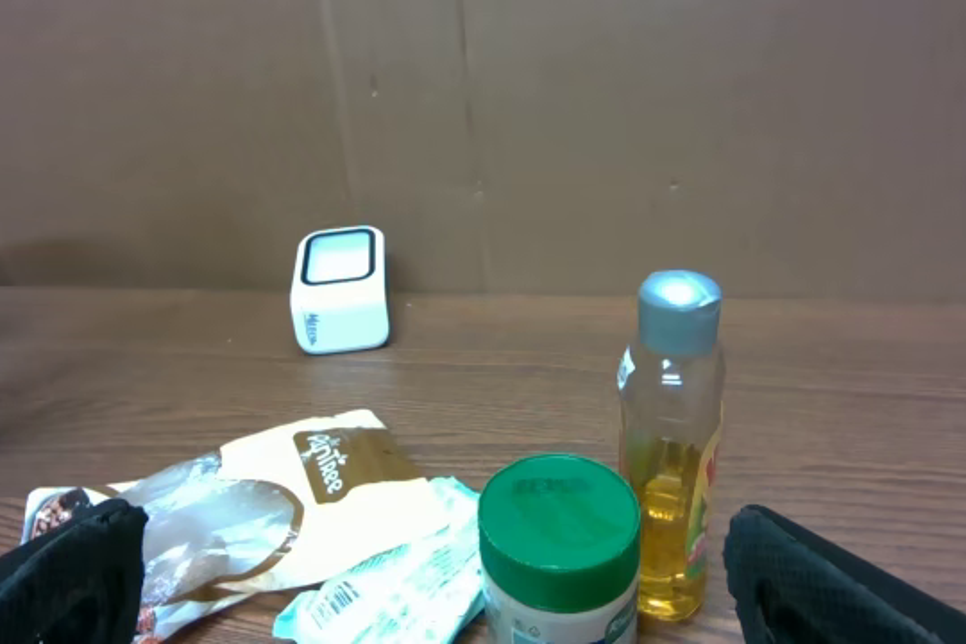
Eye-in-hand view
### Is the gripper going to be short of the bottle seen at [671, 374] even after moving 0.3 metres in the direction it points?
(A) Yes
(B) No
(B) No

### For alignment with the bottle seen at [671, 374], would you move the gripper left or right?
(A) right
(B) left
(A) right

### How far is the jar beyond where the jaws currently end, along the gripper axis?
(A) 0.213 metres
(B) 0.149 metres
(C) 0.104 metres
(C) 0.104 metres

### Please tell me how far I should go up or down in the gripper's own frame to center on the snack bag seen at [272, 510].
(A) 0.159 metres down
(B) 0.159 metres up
(A) 0.159 metres down

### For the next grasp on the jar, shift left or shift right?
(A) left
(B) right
(B) right

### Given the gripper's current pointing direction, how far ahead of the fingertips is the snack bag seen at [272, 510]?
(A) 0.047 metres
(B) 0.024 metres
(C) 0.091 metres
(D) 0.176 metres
(D) 0.176 metres

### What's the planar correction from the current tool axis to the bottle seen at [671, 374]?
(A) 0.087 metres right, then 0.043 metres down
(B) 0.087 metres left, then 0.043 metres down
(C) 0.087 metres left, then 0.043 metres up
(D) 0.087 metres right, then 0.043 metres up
(A) 0.087 metres right, then 0.043 metres down

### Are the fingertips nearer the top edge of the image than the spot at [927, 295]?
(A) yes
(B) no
(B) no

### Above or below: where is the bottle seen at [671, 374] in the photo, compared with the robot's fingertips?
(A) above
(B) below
(A) above

